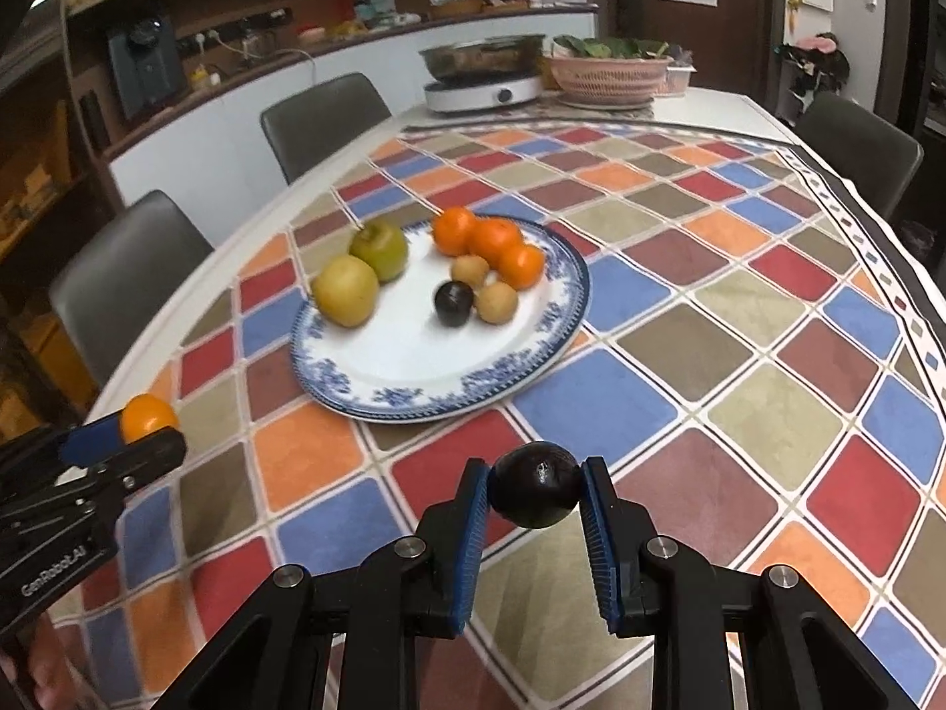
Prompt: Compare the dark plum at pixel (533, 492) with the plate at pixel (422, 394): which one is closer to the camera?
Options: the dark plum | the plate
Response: the dark plum

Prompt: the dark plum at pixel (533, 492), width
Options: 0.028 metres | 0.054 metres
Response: 0.028 metres

